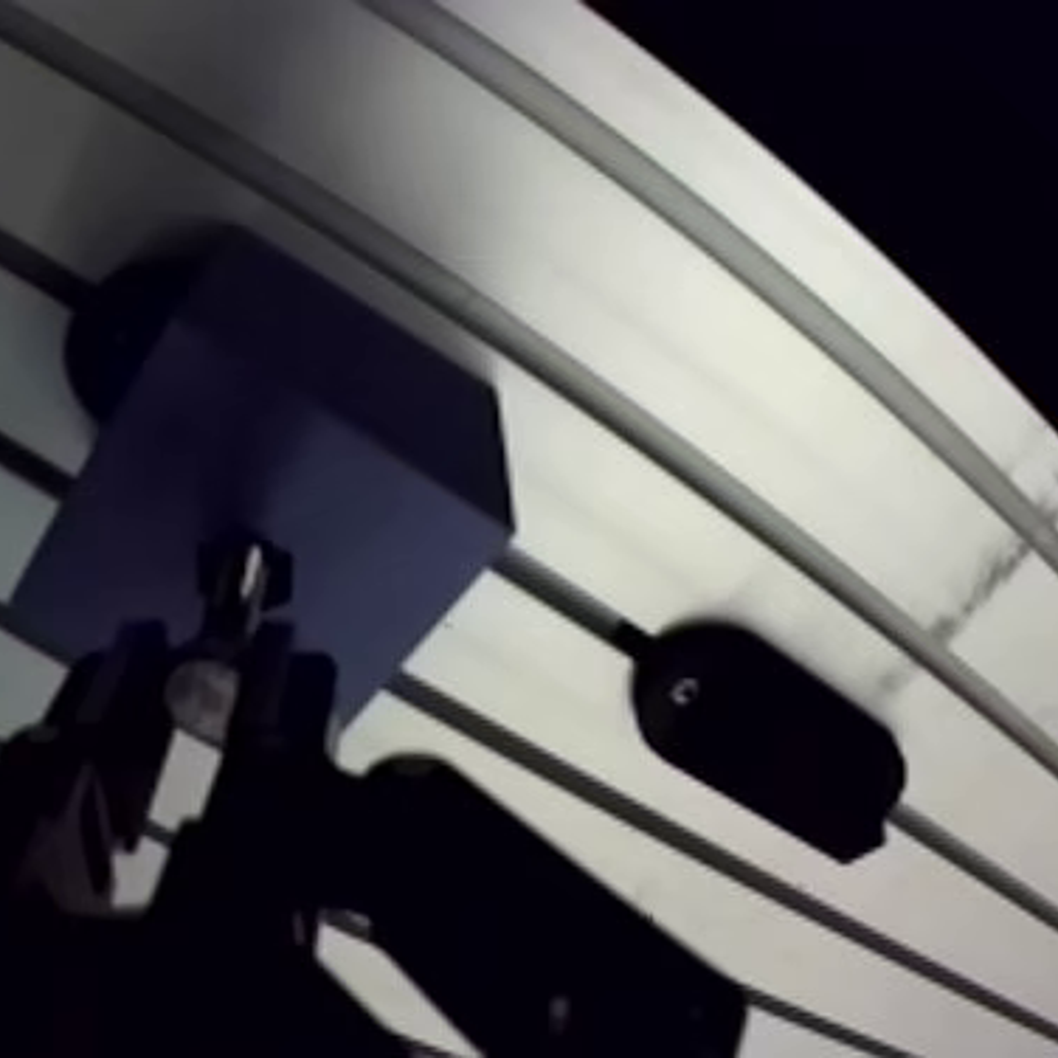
Q1. Measured side to side, is the black oval holder larger than 0.028 meters? Yes or no?
A1. yes

